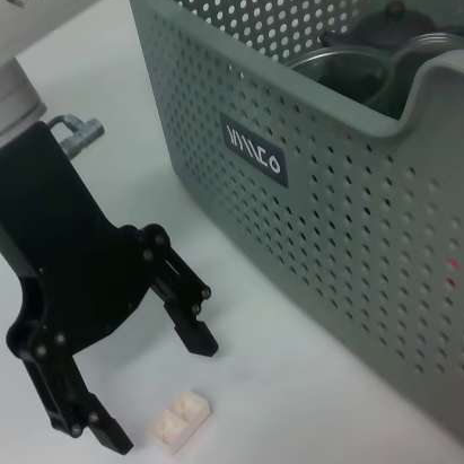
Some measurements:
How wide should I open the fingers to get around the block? 1.8cm or so.
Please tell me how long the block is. Best guess, 3.0cm.
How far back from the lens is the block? 34.2cm or so.
